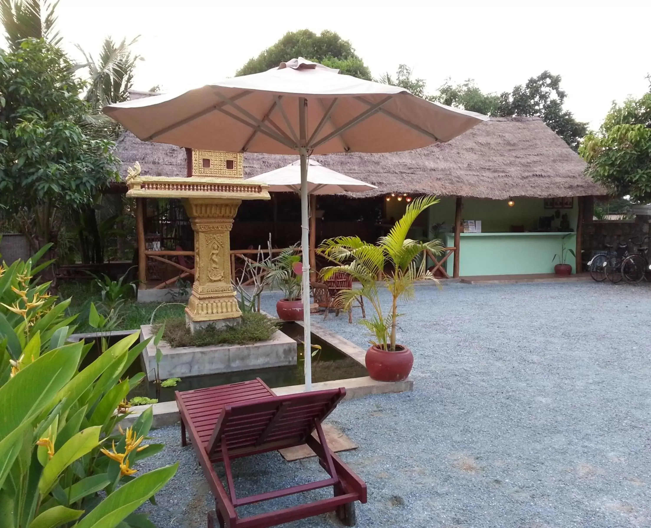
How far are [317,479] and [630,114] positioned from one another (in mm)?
10445

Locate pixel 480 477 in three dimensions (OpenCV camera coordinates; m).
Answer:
(0.84, 1.15, 2.55)

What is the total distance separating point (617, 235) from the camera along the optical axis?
1107 centimetres

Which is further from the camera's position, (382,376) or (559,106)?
(559,106)

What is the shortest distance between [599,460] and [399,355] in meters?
1.47

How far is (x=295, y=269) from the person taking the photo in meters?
6.18

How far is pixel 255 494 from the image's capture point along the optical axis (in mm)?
2402

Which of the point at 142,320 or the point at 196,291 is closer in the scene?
the point at 196,291

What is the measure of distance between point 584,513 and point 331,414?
5.38 ft

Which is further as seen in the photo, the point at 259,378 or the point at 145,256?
the point at 145,256

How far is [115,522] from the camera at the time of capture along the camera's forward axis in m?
0.90

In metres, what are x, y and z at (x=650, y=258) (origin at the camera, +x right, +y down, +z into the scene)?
(6.98, -0.11, 10.16)

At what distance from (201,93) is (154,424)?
7.02 ft

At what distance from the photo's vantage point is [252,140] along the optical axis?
13.1ft

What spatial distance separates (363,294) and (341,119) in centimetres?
140

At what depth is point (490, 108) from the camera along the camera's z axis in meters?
21.7

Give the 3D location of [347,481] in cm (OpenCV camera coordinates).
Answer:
(10, 99, 216)

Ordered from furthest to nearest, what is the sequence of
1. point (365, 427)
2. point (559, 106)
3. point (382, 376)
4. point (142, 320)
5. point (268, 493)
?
point (559, 106) → point (142, 320) → point (382, 376) → point (365, 427) → point (268, 493)

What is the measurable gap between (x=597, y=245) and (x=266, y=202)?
829cm

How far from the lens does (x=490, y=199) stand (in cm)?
1141

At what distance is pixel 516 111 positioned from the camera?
68.3 ft

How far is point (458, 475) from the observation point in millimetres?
2562

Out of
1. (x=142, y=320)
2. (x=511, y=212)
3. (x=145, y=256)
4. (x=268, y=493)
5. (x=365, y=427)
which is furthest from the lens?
(x=511, y=212)
